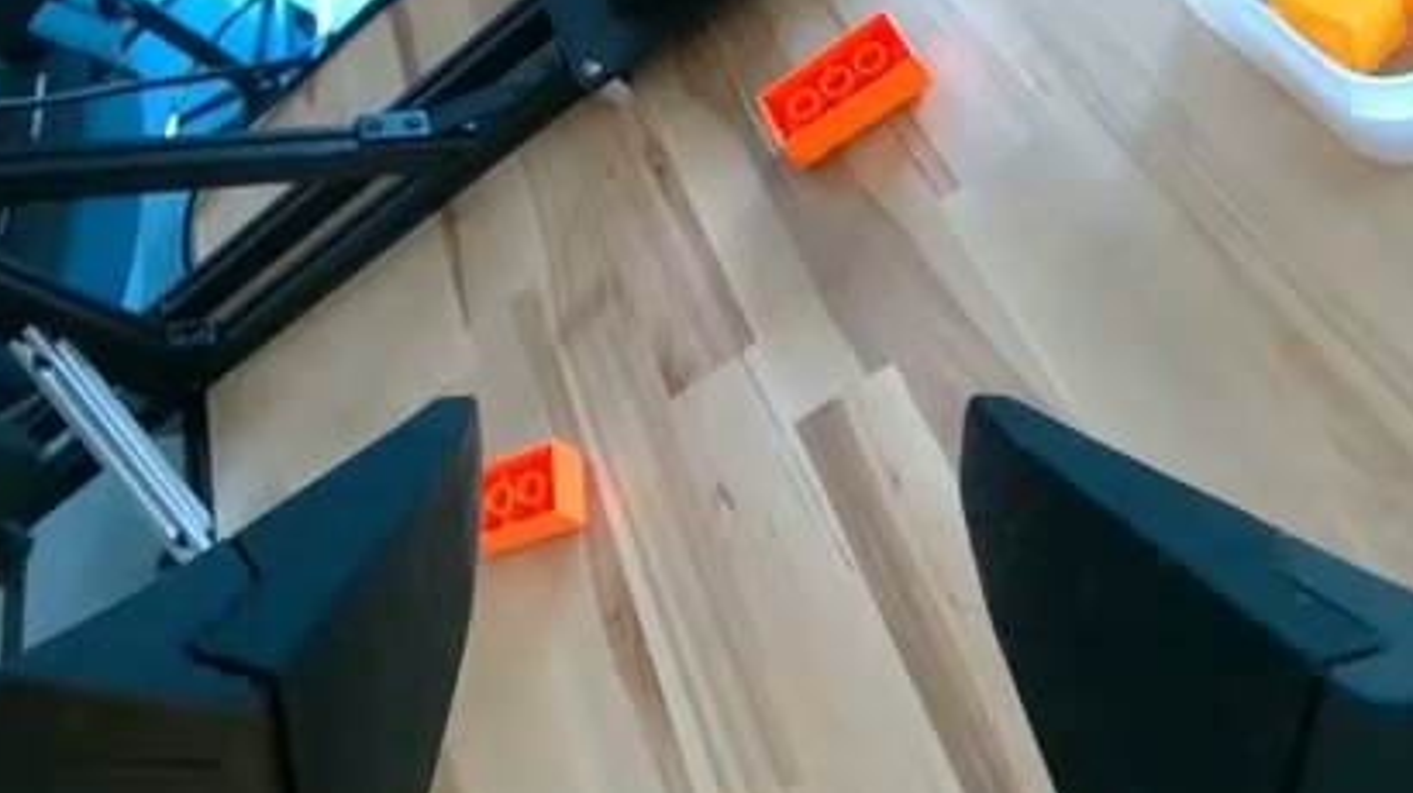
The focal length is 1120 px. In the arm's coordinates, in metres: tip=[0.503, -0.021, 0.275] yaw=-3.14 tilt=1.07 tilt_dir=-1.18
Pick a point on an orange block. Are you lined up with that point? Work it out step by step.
Orange block: at (863, 77)
Where the gripper would land if it went straight down: (1264, 790)
Gap right in the picture ≈ -0.069 m
Gap up in the picture ≈ 0.266 m
Picture right, in the arm's axes = (cos(yaw), sin(yaw)) = (cos(-3.14), sin(-3.14)) = (-1.000, -0.002)
Picture up, in the arm's axes = (-sin(yaw), cos(yaw)) = (0.002, -1.000)
Move = gap right × picture right + gap up × picture up = -0.069 × (-1.000, -0.002) + 0.266 × (0.002, -1.000) = (0.070, -0.266) m
Target = tip + move = (0.503, -0.021) + (0.070, -0.266) = (0.573, -0.287) m
Length of the move = √(0.070² + (-0.266)²) = 0.275 m
Lined up (within 0.02 m)? 0.275 ≥ 0.02, so no
